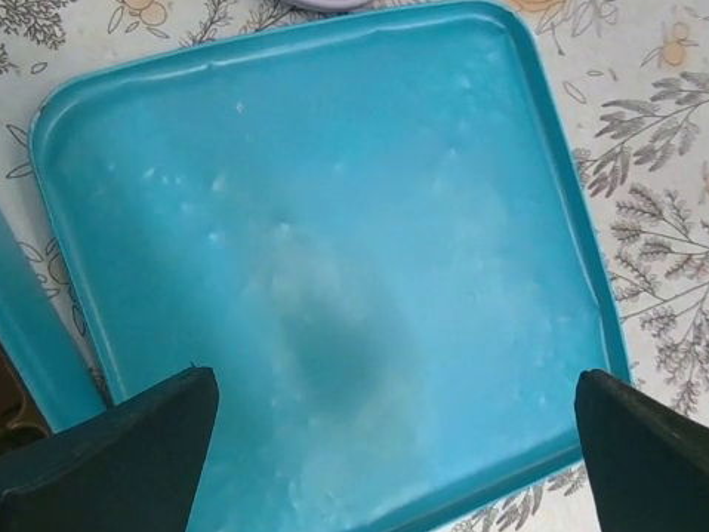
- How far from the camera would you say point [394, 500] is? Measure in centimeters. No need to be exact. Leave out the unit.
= 23
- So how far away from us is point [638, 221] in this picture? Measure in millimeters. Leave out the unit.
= 267
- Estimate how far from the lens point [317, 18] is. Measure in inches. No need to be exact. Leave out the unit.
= 9
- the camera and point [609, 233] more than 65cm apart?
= no
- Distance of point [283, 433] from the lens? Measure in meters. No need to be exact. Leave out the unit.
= 0.23
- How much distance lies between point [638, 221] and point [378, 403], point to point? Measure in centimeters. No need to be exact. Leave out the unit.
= 14
